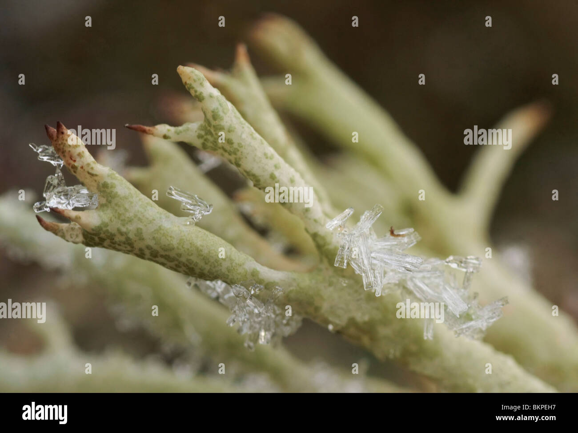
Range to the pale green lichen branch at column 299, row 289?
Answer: 2.2cm.
